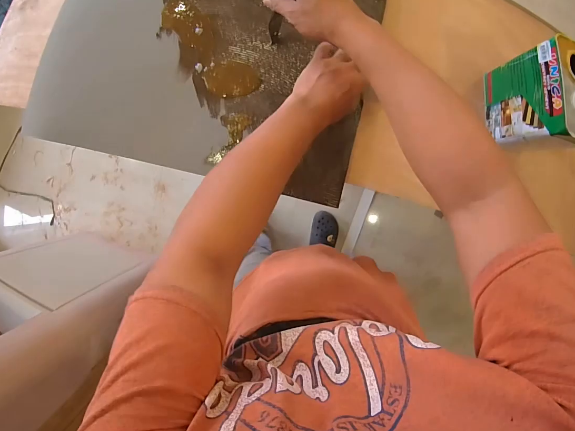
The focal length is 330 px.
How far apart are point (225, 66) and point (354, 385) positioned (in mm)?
500

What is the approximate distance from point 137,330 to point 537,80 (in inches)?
23.21

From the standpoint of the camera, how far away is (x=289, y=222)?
1316 mm

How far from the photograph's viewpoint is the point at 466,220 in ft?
0.803

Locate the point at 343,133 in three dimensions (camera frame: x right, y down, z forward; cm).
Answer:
(8.8, -12.9, 49.6)

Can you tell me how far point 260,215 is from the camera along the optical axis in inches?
12.54

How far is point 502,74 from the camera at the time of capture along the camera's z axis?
17.55 inches

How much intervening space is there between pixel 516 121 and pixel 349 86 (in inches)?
11.79

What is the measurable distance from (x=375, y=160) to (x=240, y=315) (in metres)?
0.355

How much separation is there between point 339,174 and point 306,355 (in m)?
0.310

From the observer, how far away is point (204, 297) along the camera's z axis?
0.795 feet

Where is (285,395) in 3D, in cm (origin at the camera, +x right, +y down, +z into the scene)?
(-0.3, 13.4, 21.5)

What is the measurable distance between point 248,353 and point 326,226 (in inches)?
38.53

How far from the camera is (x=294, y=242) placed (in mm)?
1245

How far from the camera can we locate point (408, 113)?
270mm

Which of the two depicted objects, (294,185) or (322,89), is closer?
(322,89)

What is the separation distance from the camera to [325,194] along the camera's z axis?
52.2cm

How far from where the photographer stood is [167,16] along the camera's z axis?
49.1 cm

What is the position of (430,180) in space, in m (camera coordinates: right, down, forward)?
(0.131, -0.032, 0.277)
